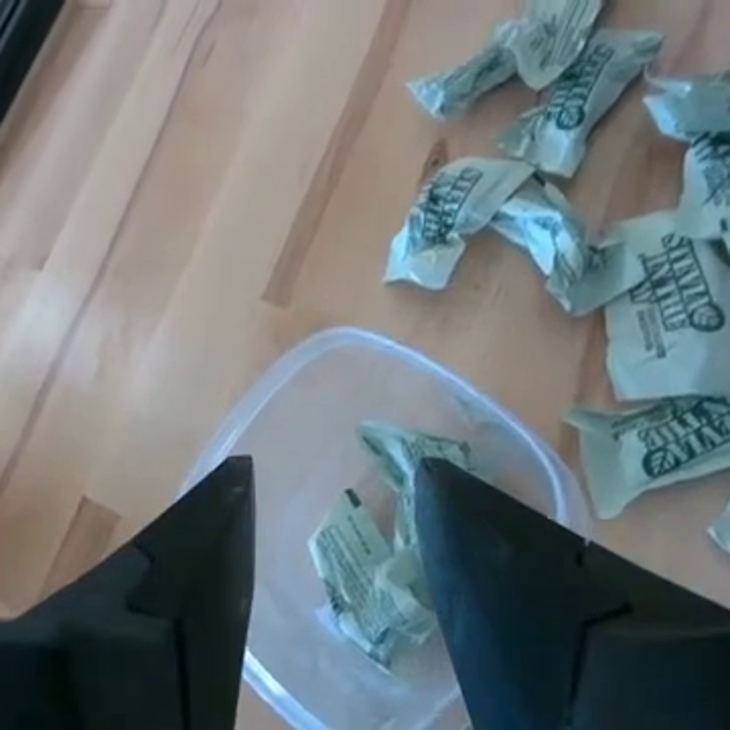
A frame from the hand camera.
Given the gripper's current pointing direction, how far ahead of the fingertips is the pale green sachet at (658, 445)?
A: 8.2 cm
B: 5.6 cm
B
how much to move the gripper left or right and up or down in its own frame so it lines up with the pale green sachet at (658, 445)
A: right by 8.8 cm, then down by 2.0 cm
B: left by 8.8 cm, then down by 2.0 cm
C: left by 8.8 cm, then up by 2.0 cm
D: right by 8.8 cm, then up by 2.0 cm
A
